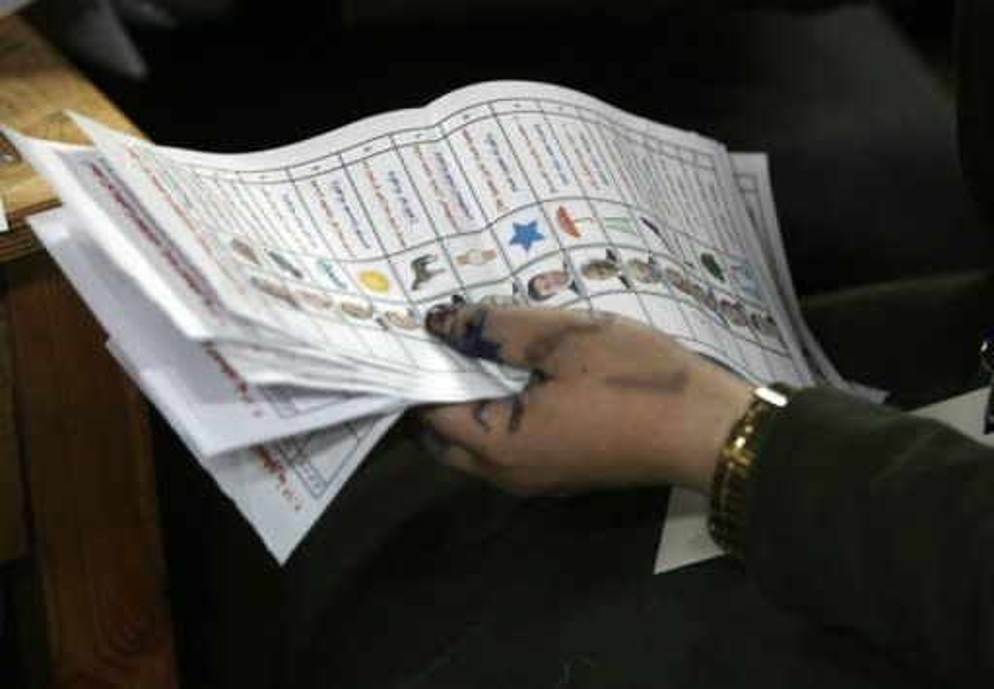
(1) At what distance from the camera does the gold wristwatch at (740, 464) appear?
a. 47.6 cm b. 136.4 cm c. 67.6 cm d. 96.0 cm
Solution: c
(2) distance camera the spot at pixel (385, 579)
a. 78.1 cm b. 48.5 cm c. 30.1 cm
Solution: a
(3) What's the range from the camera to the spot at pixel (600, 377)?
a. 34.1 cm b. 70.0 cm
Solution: b
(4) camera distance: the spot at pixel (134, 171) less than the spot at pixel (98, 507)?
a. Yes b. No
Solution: a
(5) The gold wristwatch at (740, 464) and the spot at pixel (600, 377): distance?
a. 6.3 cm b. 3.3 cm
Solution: a
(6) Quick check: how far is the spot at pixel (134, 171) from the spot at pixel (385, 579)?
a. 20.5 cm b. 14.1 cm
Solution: a
